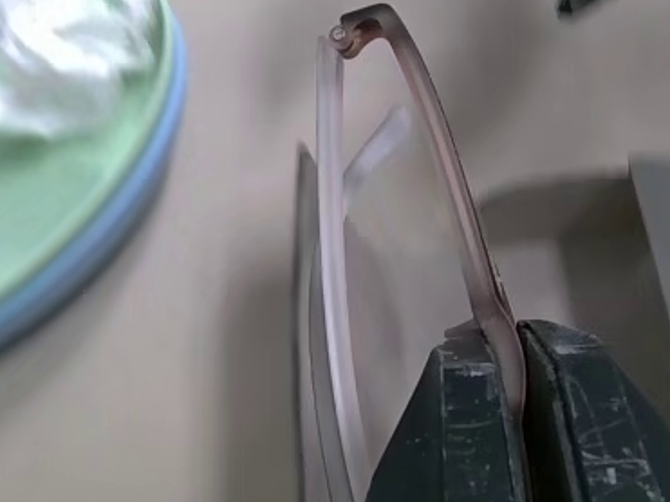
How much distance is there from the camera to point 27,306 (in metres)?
0.197

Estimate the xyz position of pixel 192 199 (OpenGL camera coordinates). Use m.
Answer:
(-0.043, 0.016, -0.226)

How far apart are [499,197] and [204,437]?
0.312ft

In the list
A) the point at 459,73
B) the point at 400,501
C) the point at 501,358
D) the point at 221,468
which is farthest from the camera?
the point at 459,73

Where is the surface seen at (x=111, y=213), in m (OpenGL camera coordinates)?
(-0.060, 0.010, -0.204)

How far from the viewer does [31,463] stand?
19.1cm

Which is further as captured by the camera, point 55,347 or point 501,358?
point 55,347

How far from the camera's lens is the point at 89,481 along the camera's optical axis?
0.184m

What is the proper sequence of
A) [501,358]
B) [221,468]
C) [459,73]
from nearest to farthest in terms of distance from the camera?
[501,358] → [221,468] → [459,73]

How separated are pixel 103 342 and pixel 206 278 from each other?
33 millimetres

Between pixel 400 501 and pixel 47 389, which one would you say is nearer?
pixel 400 501

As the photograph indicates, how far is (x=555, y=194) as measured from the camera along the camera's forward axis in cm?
16.7

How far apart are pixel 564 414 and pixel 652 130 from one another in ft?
0.484

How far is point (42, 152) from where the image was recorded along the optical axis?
243 millimetres

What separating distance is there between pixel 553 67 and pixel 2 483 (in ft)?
0.630

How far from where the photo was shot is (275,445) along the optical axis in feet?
0.581

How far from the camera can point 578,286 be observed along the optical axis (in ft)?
0.547

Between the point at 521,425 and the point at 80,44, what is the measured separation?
7.57 inches

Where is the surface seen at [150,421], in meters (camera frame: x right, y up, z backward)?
(-0.047, -0.044, -0.189)

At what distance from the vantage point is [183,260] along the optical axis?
214 millimetres

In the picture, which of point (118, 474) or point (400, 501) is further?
point (118, 474)

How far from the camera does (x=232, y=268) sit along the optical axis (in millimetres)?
208

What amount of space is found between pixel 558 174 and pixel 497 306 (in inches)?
4.39
